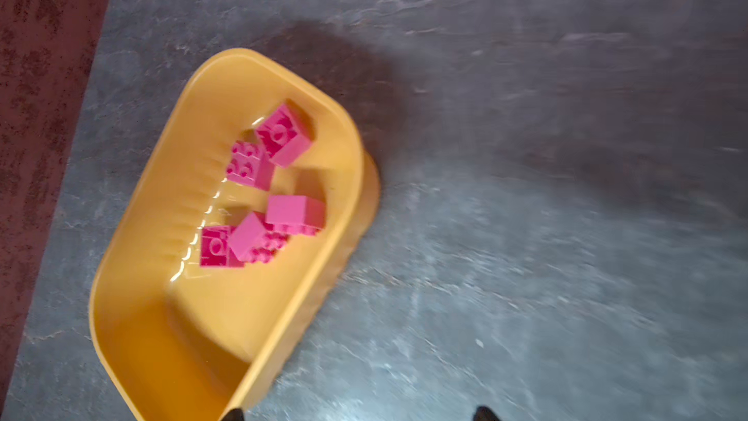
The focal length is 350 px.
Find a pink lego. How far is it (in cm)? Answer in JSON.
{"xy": [282, 136], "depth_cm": 27.4}
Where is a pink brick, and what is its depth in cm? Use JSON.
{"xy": [216, 254], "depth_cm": 27.9}
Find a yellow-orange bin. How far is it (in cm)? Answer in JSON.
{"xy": [196, 334], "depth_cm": 31.2}
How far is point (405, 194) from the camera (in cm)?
24.7
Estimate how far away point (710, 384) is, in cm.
17.5
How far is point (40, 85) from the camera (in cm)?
42.8
